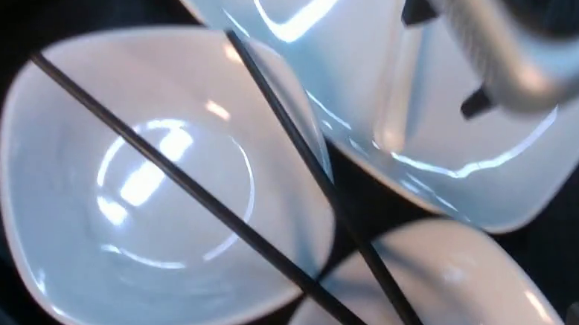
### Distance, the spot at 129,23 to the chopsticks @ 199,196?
~8.9 centimetres

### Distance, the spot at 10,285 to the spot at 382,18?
~20.7 centimetres

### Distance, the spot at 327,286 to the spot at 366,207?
~4.7 centimetres

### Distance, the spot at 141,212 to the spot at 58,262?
~3.9 centimetres

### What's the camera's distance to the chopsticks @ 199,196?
~28.5 centimetres

